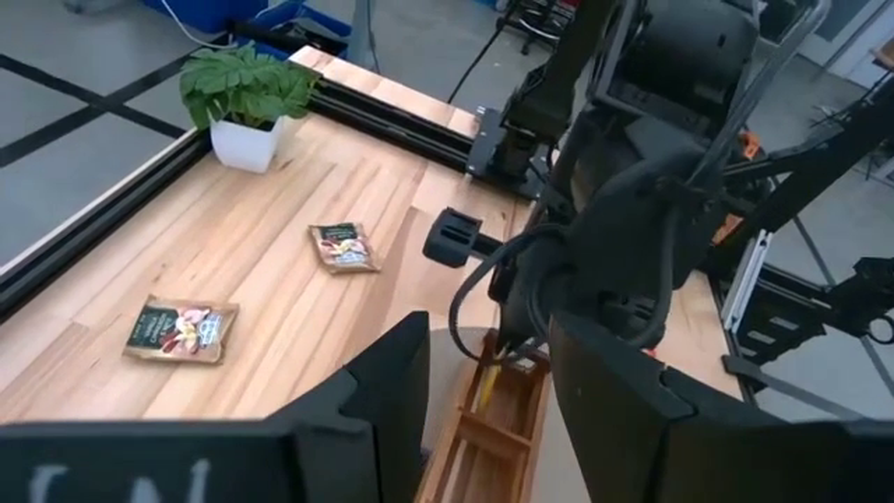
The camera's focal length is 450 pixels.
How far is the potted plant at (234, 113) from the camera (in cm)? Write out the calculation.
Physical size ≈ 12.4 cm
Opposite edges: (218, 156), (258, 54)
Size in the image = √((258 − 218)² + (156 − 54)²) = 110 px
Distance from the camera = focal length × physical size / size in the image = 450 × 12.4 / 110 = 50.7 cm
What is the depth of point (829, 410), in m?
1.862
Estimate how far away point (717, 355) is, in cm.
59.7
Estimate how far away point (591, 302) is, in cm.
25.3
